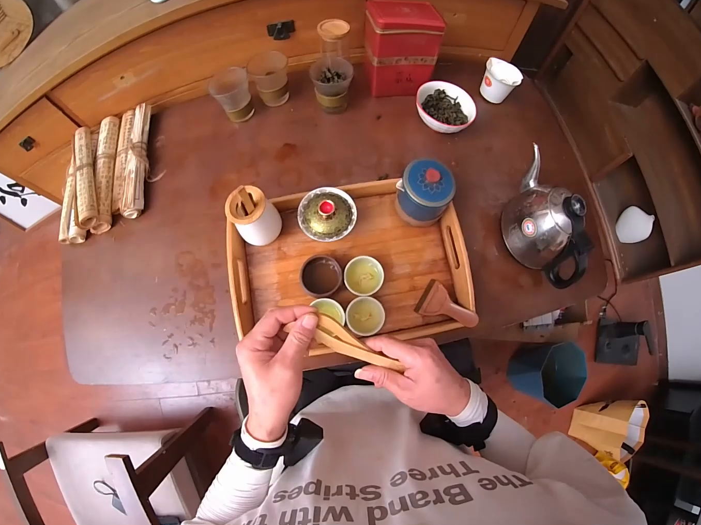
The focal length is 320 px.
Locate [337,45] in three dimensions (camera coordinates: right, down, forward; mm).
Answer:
(-15, -406, 493)

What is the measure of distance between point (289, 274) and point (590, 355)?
4.622 feet

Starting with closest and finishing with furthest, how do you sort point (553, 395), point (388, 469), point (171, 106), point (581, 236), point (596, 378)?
point (388, 469), point (581, 236), point (171, 106), point (553, 395), point (596, 378)

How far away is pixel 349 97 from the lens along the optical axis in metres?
0.59

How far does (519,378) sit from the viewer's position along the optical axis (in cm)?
111.4

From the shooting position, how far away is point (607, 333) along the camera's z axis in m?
1.18

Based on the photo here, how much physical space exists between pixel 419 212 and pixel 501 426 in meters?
0.31

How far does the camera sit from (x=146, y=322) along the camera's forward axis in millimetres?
484

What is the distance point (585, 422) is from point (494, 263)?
1183 mm

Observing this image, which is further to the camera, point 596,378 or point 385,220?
point 596,378

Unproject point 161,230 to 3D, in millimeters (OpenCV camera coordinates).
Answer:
(-351, -66, 521)

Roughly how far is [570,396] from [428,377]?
35.95 inches

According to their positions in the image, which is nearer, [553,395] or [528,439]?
[528,439]

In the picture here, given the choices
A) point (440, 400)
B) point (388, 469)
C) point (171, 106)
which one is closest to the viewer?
point (388, 469)

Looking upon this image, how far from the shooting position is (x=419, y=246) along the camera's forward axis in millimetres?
506

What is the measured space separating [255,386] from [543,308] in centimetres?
51.7

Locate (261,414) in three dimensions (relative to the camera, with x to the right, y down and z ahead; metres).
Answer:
(-0.087, 0.151, 0.282)

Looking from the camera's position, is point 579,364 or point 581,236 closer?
point 581,236

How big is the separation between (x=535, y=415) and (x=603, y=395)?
1.142 feet

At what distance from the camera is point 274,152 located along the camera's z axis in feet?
1.80

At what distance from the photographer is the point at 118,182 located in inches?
20.35

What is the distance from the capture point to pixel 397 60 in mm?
485

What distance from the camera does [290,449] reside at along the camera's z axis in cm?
33.0
